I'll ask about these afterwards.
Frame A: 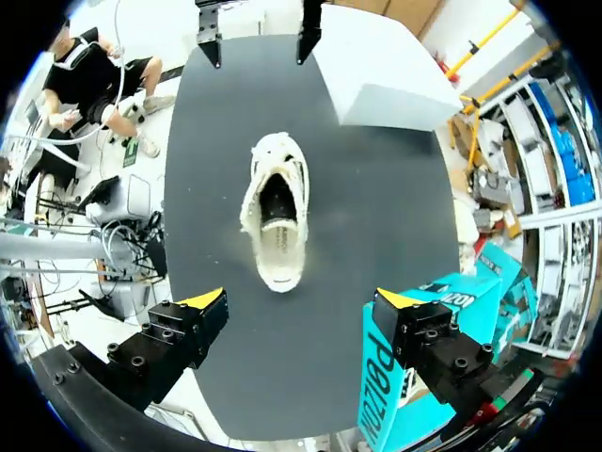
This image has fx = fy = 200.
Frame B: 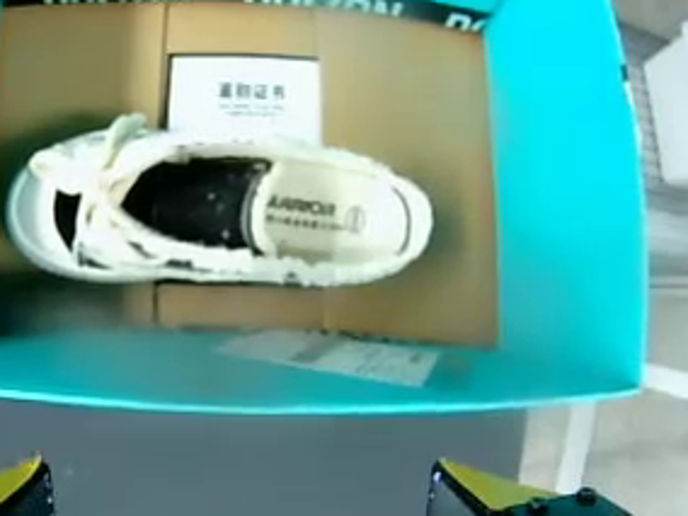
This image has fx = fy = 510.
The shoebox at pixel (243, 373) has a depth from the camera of 0.223m.
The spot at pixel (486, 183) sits 0.375m from the camera.
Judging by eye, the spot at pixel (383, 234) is 0.318m from the camera.
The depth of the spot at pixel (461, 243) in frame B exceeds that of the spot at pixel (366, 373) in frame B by 0.126m.
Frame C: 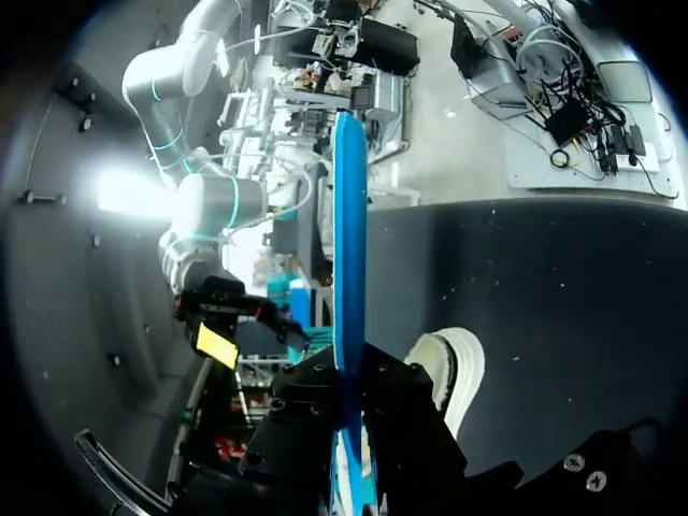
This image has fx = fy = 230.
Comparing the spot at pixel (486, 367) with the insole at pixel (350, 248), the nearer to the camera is the insole at pixel (350, 248).
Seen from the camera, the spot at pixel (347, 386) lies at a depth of 0.081m.
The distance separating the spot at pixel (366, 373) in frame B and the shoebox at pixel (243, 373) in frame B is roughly 0.059m.
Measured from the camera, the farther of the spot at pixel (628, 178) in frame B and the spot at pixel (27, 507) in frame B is the spot at pixel (628, 178) in frame B.
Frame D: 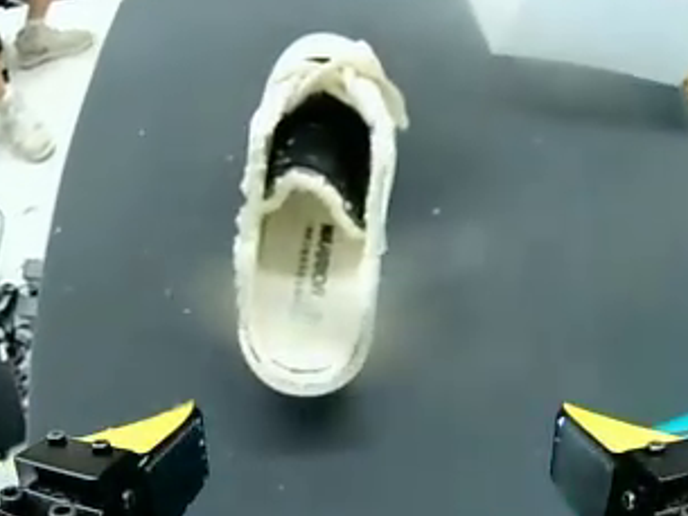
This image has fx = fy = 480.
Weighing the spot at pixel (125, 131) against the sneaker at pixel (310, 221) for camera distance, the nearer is the sneaker at pixel (310, 221).
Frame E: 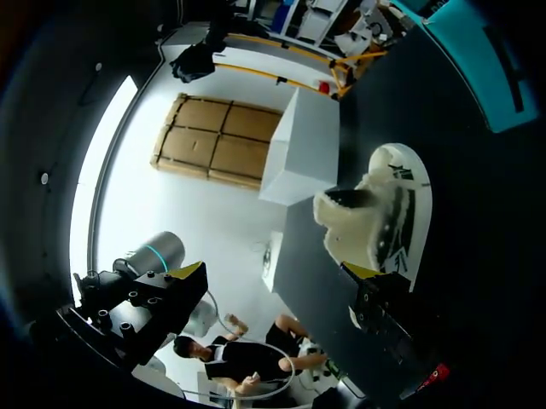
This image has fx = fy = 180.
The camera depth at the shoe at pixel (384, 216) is 0.156m.
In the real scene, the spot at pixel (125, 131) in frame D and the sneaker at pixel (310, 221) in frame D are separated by 0.179m, point to point.
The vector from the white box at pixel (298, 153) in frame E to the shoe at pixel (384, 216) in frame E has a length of 0.294m.
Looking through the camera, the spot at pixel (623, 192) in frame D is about 0.384m away.
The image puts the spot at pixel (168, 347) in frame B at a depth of 0.268m.
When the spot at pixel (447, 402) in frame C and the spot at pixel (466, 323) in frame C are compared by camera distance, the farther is the spot at pixel (466, 323) in frame C.
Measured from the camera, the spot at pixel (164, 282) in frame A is 0.871m away.
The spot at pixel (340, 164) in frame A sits 0.380m from the camera.
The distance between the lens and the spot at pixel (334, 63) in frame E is 1.431m.
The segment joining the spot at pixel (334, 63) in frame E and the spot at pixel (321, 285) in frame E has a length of 2.059m.
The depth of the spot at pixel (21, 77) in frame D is 1.249m.
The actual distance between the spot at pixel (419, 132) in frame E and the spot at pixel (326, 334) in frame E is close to 0.413m.
